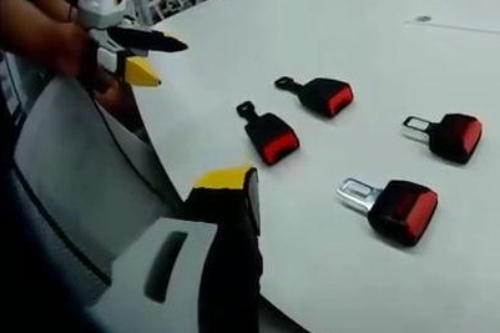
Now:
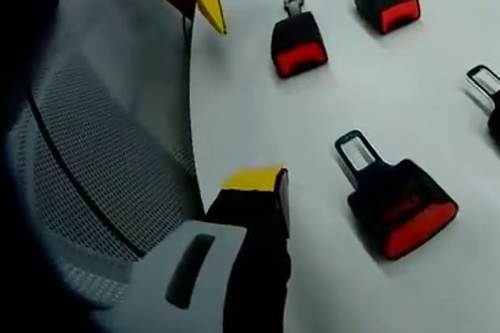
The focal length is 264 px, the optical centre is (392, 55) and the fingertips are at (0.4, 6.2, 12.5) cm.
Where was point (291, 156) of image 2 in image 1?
[306, 213]
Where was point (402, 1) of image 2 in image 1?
[340, 90]
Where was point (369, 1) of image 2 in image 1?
[313, 96]
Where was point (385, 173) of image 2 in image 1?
[384, 191]
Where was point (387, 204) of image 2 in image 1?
[395, 205]
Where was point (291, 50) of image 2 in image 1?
[272, 142]
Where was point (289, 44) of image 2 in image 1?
[270, 137]
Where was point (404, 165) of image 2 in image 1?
[392, 183]
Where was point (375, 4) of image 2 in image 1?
[321, 96]
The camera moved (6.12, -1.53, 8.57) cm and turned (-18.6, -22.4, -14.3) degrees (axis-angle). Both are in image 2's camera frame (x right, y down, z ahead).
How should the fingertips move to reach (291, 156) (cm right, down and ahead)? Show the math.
Match in image 1: (306, 213)
Lens distortion: too large to triangulate
Depth ≈ 17.8 cm
Right of the camera ≈ -7.6 cm
Down from the camera ≈ 7.7 cm
Offset = (right, down, depth) − fingertips = (-7.6, 7.7, 17.8) − (0.4, 6.2, 12.5) = (-8.0, 1.5, 5.3) cm
Would the fingertips close on that exact spot? no
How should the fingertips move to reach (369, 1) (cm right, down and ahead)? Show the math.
Match in image 1: (313, 96)
Lens distortion: small
Without the rotation = (313, 96) rotated by (18.6, 22.4, 14.3) degrees = (421, 2)
Shift in x = 421 − 369 = 52 px
Pixels from centre = 421 − 392 = 29 px
Depth = (focal length × move right − pixels from centre × move ahead) ÷ shift = (264 × 6.12 − 29 × 8.57) ÷ 52 = (1615.68 − 248.53) ÷ 52 = 1367.15 ÷ 52 = 26.3 cm
Right of the camera = (x − centre x) × depth ÷ focal length = (369 − 392) × 26.3 ÷ 264 = -2.3 cm
Down from the camera = (y − centre y) × depth ÷ focal length = (1 − 55) × 26.3 ÷ 264 = -5.4 cm
Offset = (right, down, depth) − fingertips = (-2.3, -5.4, 26.3) − (0.4, 6.2, 12.5) = (-2.7, -11.6, 13.8) cm
Would the fingertips close on that exact spot? no
